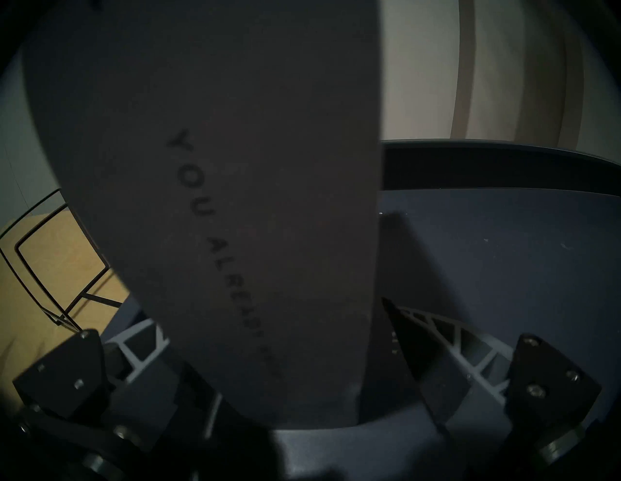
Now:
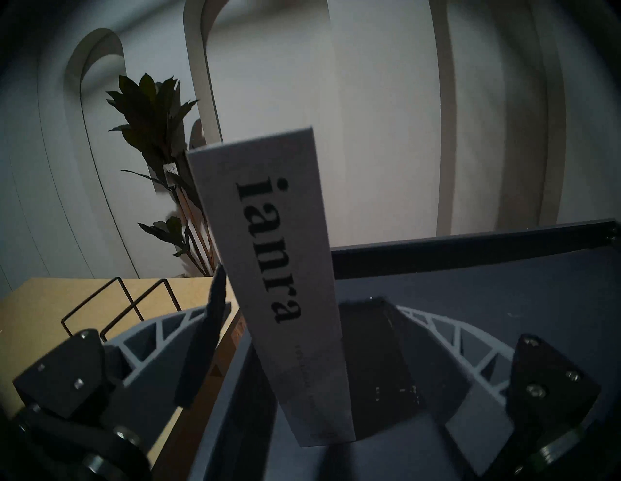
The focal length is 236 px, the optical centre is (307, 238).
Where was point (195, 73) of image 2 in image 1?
out of view
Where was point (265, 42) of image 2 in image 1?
out of view
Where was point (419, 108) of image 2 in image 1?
[435, 33]
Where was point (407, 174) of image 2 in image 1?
[418, 106]
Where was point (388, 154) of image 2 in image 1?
[398, 81]
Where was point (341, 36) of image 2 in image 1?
out of view
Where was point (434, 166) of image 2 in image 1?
[448, 100]
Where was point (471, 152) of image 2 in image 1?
[488, 91]
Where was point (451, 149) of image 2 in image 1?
[466, 85]
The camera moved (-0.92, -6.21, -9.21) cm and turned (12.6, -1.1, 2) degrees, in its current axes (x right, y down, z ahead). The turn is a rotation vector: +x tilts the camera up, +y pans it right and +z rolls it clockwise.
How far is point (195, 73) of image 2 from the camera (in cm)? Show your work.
In image 1: out of view, so can't triangulate
Estimated depth ≈ 121.9 cm
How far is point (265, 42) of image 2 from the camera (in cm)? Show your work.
In image 1: out of view, so can't triangulate
Estimated depth ≈ 122.0 cm
